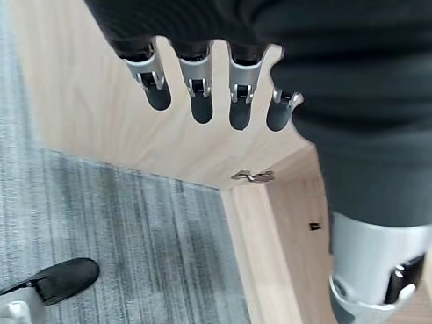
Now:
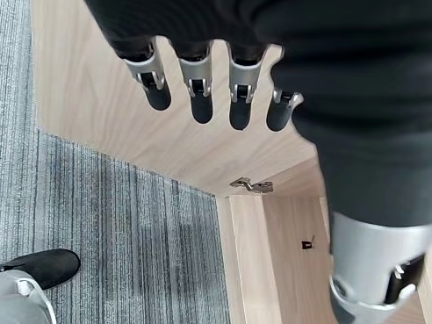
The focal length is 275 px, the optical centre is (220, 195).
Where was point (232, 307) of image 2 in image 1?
[247, 293]
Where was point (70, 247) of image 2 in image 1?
[88, 255]
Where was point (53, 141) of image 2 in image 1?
[57, 156]
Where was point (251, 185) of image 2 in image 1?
[252, 176]
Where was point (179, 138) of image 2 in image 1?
[177, 140]
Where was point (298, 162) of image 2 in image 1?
[297, 150]
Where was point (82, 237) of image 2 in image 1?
[98, 244]
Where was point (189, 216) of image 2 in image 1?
[196, 212]
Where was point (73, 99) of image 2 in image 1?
[71, 117]
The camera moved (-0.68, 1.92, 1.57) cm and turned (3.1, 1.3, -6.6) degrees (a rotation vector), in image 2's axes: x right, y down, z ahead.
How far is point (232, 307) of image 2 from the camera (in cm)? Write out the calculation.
Same point in image 1: (247, 293)
Lens distortion: small
Without the rotation = (247, 293) rotated by (-3.1, -1.3, 6.6) degrees = (229, 312)
Disparity in y = 312 - 307 = 5 px, too small to triangulate
Depth by eye ≈ 65.4 cm
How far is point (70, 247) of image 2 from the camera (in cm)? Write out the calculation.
Same point in image 1: (88, 255)
Lens distortion: small
Without the rotation = (88, 255) rotated by (-3.1, -1.3, 6.6) degrees = (72, 255)
Disparity in y = 255 - 247 = 8 px, too small to triangulate
Depth by eye ≈ 52.9 cm
